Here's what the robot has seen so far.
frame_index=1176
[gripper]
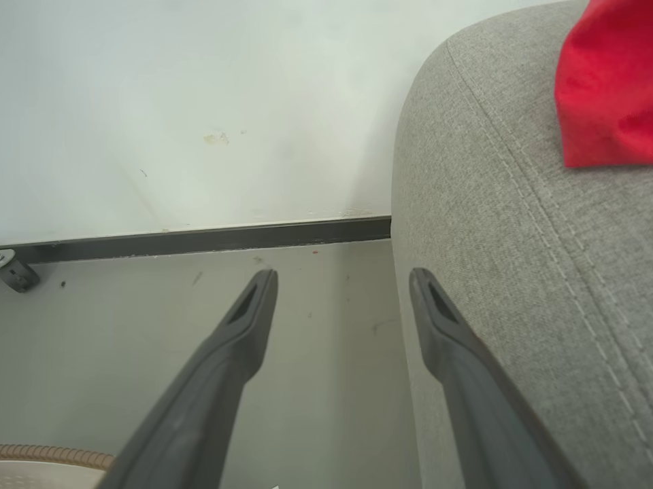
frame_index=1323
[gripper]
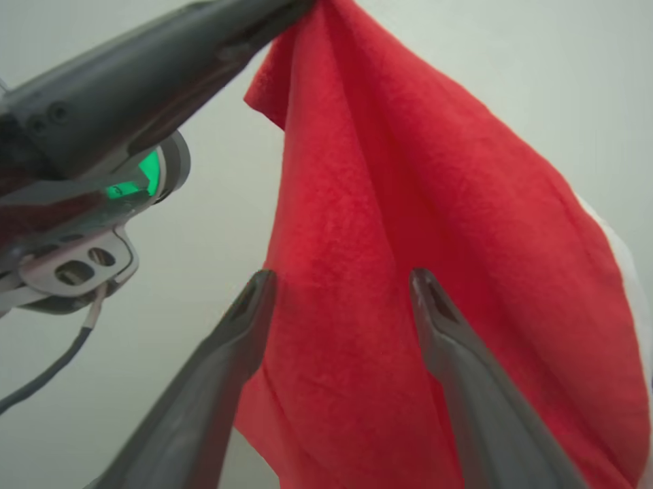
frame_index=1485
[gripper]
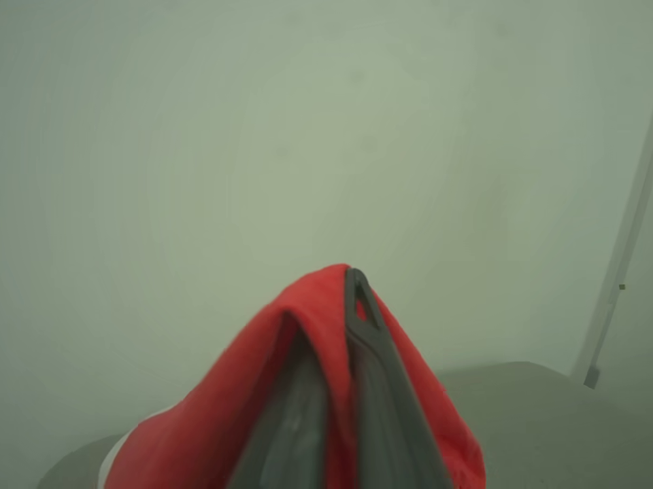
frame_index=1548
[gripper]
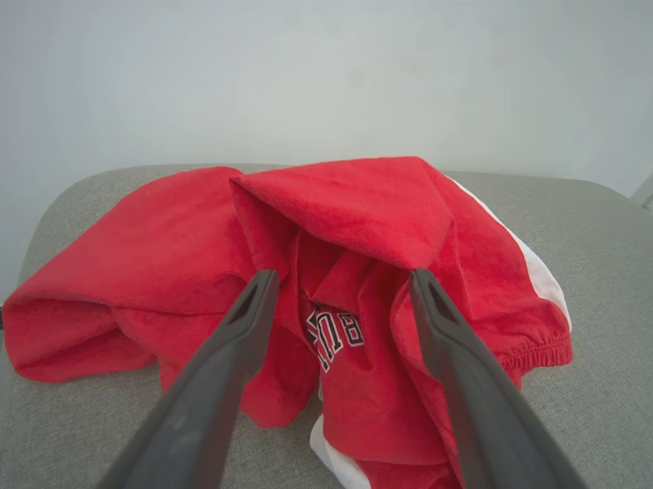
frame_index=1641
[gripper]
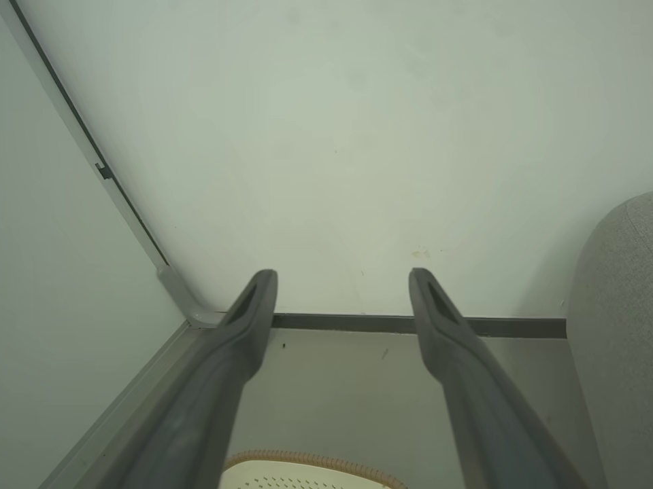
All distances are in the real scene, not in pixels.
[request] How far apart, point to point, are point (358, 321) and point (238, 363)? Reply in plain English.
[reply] Looks like 28.4 inches.
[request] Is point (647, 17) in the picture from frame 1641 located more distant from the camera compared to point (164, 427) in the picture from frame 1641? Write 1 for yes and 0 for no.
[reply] 1
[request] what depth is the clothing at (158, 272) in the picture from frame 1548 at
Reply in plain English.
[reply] Somewhere near 6.2 inches.
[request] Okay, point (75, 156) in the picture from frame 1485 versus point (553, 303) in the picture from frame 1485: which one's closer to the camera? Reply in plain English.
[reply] Pretty sure it's point (75, 156) in the picture from frame 1485.
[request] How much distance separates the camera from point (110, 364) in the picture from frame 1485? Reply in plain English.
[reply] It's 19.7 inches away.
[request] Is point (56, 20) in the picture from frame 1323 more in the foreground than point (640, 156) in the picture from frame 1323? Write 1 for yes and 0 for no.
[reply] 0
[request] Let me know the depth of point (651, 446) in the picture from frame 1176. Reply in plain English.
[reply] Looks like 2.5 inches.
